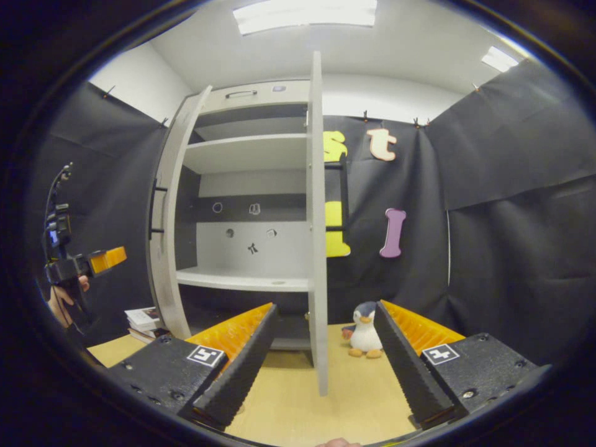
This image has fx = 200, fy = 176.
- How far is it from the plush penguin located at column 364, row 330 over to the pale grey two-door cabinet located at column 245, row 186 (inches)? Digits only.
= 32.1
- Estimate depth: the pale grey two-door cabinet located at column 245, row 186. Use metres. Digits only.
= 0.830
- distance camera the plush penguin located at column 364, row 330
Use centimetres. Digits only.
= 60.7
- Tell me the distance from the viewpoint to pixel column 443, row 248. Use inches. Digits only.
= 35.8
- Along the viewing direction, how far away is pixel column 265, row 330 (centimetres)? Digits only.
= 11.2
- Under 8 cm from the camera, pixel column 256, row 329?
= no
